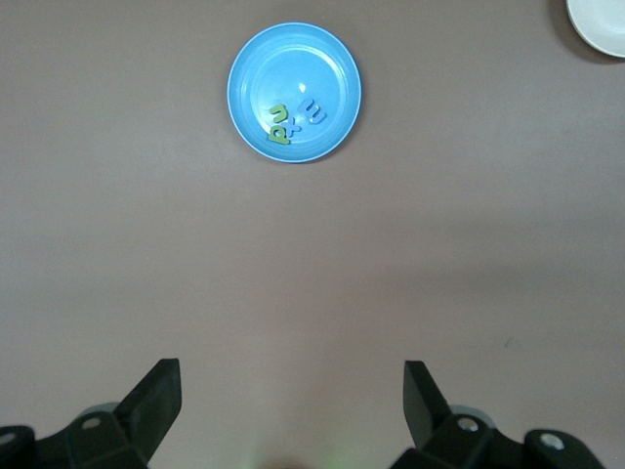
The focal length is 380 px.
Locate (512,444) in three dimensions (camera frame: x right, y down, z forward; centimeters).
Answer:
(5.4, 5.7, 10.4)

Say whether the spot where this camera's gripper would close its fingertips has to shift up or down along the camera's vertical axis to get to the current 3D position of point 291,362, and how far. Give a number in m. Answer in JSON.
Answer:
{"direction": "down", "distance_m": 0.150}

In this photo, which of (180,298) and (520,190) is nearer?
(520,190)

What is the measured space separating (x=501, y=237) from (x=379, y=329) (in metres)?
0.245

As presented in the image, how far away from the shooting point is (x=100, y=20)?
57.6 cm

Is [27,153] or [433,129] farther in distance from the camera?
[27,153]

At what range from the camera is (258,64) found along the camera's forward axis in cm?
56.4

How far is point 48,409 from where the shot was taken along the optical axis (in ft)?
2.264

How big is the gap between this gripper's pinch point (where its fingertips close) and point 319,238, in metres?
0.453

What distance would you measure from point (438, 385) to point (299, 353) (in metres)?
0.245

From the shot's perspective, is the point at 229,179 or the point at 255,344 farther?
the point at 255,344

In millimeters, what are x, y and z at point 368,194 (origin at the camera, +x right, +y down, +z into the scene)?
(83, -69, 597)

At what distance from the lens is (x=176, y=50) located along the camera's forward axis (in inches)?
22.71

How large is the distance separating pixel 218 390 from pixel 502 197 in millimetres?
576

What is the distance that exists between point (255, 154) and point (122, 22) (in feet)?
0.930

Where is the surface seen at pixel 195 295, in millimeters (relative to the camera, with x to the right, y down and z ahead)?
(-203, 96, 640)

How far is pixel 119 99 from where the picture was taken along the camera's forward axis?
59.3 centimetres

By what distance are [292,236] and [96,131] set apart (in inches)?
14.10

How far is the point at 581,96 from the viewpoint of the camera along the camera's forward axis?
558 millimetres

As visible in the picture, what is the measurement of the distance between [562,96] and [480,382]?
47.1cm

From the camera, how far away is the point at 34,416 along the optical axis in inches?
27.31

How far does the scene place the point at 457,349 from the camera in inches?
24.85

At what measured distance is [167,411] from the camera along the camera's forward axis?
0.139 meters

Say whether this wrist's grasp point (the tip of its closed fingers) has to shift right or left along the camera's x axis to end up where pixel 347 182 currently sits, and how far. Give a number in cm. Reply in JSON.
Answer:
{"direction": "right", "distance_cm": 6.0}

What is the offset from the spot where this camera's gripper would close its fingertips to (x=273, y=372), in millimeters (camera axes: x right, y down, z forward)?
(-62, 170, 491)
